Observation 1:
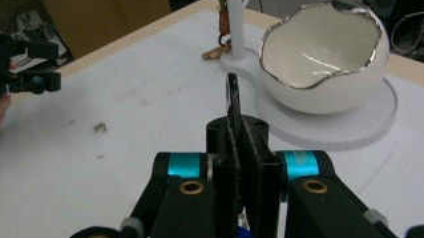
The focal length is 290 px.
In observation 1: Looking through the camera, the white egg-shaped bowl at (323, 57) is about three hundred sixty-one millimetres away.
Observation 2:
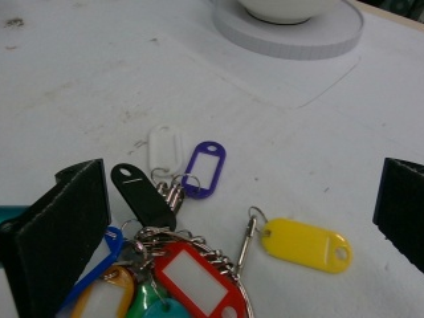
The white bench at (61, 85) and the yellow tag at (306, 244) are two hundred twenty-four millimetres apart.
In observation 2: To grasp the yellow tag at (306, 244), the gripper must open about twenty-two millimetres.
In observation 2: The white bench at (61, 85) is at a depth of two hundred forty millimetres.
